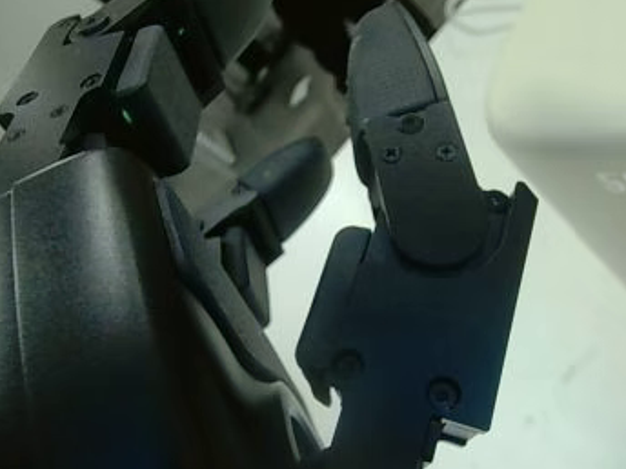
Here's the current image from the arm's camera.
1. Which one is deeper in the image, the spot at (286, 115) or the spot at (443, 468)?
The spot at (286, 115).
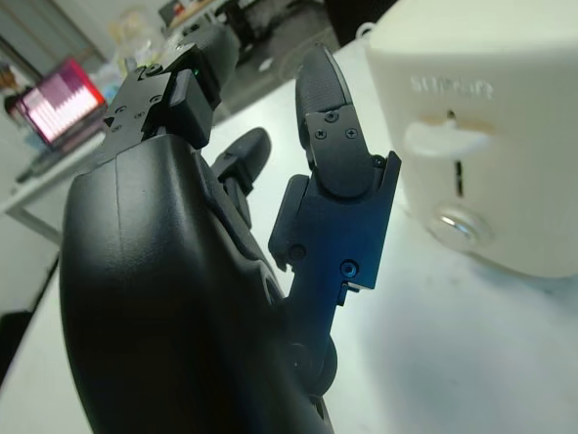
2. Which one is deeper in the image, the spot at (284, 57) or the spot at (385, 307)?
The spot at (284, 57).
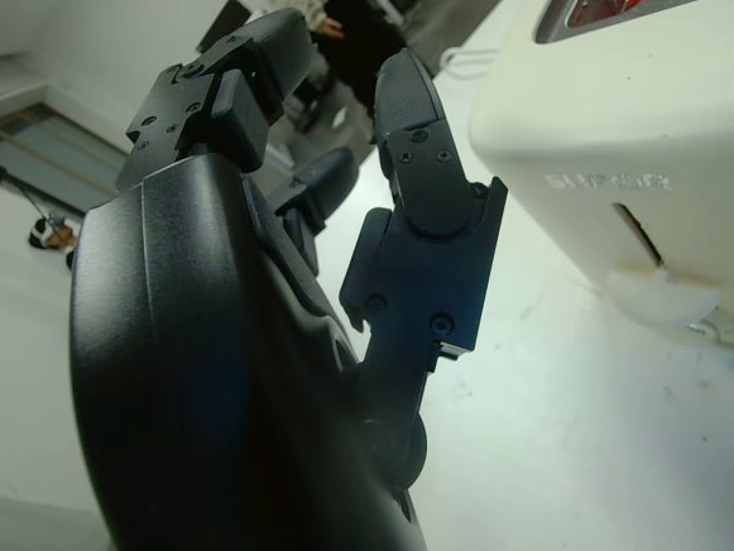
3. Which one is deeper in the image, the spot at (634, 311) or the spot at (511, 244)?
The spot at (511, 244).
